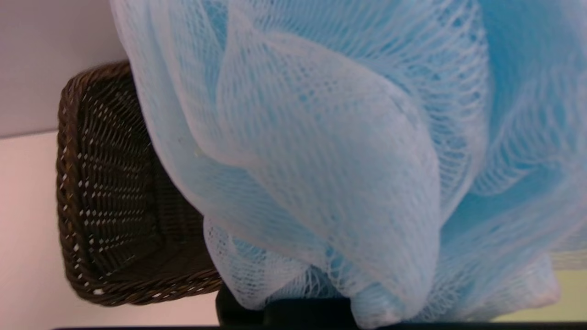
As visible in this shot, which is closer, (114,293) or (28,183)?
(114,293)

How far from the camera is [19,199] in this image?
0.332 meters

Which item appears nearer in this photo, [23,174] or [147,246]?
[147,246]

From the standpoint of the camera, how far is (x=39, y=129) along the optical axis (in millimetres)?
349

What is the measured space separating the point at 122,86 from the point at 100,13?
0.239 ft

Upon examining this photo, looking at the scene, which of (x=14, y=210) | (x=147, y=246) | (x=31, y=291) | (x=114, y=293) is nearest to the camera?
(x=114, y=293)

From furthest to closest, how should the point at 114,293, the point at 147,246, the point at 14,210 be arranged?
the point at 14,210, the point at 147,246, the point at 114,293

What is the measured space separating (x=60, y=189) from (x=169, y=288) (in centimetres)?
11.6

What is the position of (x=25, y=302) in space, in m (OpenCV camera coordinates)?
(-0.275, 0.140, 0.302)

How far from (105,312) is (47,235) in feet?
0.359

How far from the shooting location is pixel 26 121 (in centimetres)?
32.8

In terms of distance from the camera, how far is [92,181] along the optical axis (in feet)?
0.808

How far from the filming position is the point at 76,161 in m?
0.237

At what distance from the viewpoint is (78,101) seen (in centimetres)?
25.1

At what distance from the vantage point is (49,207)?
33.0 cm

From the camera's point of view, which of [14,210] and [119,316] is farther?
[14,210]

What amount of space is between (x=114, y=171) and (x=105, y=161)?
0.52 inches

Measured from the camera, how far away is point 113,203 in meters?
0.264

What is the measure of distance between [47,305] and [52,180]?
0.442ft

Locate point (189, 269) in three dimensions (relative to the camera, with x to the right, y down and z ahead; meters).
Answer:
(-0.081, 0.080, 0.230)

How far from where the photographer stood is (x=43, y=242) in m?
0.319

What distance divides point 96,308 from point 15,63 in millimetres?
242

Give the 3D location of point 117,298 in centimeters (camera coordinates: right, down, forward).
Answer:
(-12.8, 9.6, 21.3)
